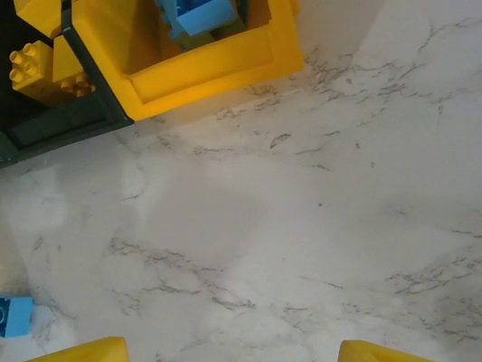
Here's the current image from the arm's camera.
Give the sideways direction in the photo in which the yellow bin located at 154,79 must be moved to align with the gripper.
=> Right
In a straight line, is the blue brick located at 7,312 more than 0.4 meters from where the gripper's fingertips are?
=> Nope
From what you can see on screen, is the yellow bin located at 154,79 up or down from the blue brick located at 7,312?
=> Up
